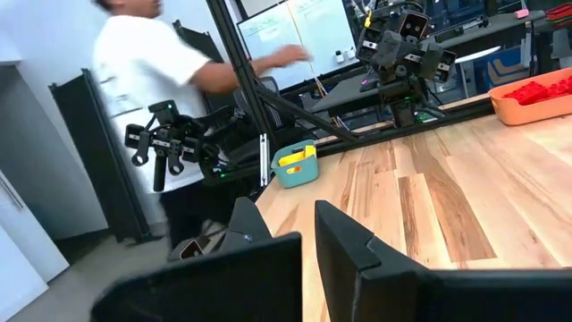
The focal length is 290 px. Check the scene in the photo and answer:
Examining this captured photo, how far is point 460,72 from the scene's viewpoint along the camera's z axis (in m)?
3.153

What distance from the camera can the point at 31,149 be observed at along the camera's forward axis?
334.5 cm

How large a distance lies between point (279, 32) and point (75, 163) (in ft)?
9.113

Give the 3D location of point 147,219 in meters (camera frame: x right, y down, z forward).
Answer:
(-1.625, 0.650, 3.271)

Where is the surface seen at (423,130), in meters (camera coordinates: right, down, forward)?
(0.318, -0.077, 0.701)

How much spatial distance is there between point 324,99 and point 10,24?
11.219 ft

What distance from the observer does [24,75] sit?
3004 millimetres

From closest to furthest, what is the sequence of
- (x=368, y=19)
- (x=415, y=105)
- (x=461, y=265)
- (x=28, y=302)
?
(x=461, y=265), (x=368, y=19), (x=415, y=105), (x=28, y=302)

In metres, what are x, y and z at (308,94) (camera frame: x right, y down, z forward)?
(0.203, -0.803, 3.460)

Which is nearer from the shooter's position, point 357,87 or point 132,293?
point 132,293

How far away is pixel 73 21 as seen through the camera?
268.9cm

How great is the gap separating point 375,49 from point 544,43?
246.4 centimetres

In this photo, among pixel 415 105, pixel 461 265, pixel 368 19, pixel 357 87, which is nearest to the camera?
pixel 461 265

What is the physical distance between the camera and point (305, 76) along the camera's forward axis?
3.381 metres

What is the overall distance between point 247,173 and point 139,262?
7.471 ft

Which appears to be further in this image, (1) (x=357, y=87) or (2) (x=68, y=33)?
(2) (x=68, y=33)

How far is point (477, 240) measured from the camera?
1.068 ft

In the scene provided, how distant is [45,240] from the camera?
3058 millimetres

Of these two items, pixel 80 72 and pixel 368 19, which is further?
pixel 80 72

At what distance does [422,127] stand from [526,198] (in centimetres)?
36.3

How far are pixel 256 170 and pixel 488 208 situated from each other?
24.09 inches

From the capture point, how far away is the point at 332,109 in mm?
1180

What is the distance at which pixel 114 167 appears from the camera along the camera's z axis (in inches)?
115.91
